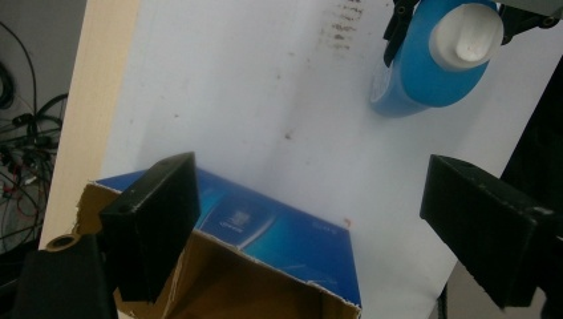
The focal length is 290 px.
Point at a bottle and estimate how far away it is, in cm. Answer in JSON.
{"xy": [452, 43], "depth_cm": 15.0}
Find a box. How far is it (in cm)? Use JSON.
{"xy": [248, 234], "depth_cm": 26.5}
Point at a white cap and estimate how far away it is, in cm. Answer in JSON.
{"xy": [468, 32], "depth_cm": 14.4}
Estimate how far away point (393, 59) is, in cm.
21.6
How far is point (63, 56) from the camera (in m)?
1.117
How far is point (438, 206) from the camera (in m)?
0.093
